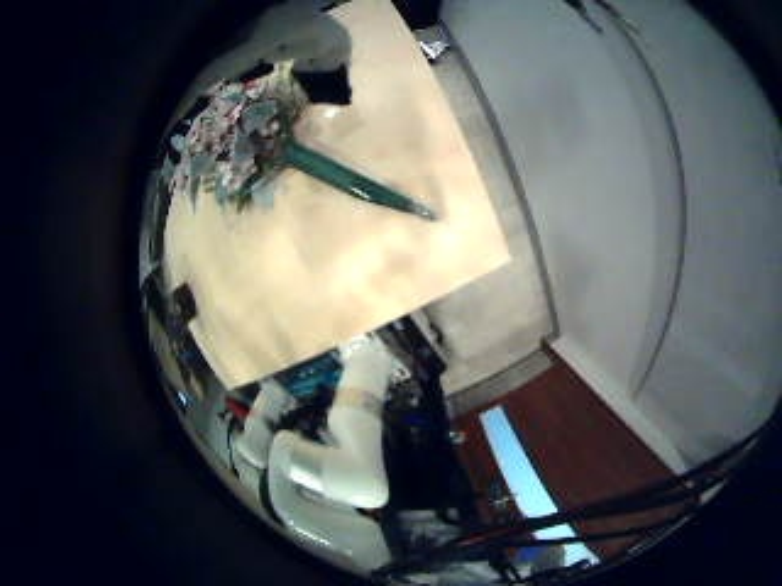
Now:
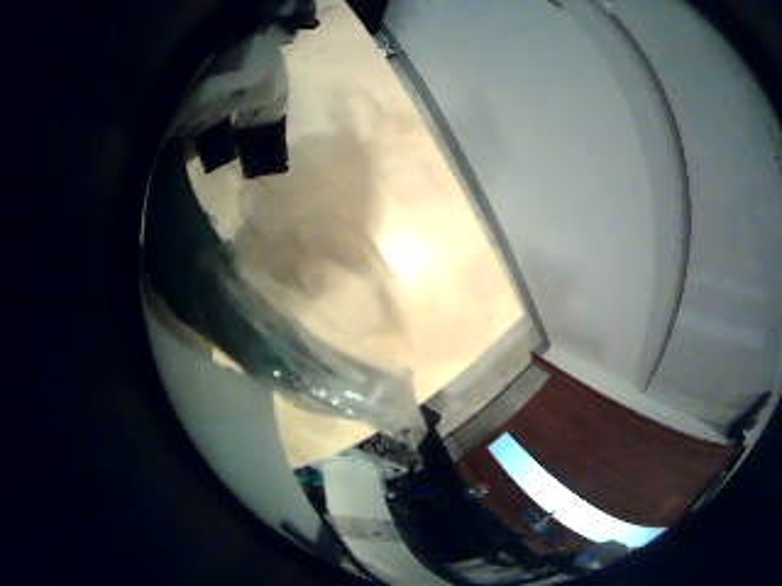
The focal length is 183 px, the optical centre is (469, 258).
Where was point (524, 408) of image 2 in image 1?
[522, 388]
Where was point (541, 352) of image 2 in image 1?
[551, 341]
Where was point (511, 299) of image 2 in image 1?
[505, 246]
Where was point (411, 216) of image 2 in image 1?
[456, 189]
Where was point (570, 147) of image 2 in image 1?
[592, 153]
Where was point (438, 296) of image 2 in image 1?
[463, 232]
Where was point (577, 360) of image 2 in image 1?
[582, 355]
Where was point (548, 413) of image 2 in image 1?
[542, 398]
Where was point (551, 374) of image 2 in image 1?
[555, 364]
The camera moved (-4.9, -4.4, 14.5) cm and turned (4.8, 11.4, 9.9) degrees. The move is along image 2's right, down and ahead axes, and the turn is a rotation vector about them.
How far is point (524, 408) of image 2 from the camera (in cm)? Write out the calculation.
In image 1: (522, 388)
Lens distortion: too large to triangulate
Estimated depth ≈ 106.8 cm
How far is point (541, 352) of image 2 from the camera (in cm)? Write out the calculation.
In image 1: (551, 341)
Lens distortion: too large to triangulate
Estimated depth ≈ 133.2 cm
